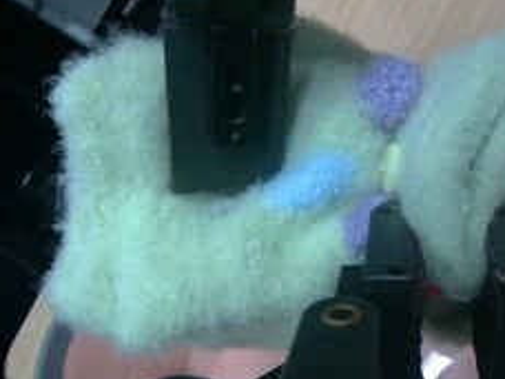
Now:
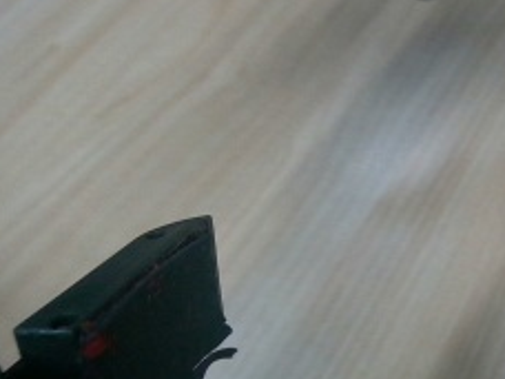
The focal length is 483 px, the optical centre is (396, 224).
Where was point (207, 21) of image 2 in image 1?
out of view
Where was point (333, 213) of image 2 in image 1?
out of view
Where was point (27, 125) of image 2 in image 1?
[357, 32]
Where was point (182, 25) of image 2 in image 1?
out of view
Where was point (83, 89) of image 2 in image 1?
out of view
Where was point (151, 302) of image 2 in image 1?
on the gripper
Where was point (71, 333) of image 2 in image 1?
on the gripper
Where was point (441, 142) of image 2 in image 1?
out of view
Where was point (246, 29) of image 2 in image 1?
out of view
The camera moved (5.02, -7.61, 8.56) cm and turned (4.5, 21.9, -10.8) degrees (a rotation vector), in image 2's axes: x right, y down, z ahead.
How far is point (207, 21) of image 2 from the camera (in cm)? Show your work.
In image 1: out of view, so can't triangulate
Depth ≈ 25.6 cm
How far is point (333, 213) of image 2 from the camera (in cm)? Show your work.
In image 1: out of view, so can't triangulate
Depth ≈ 20.2 cm
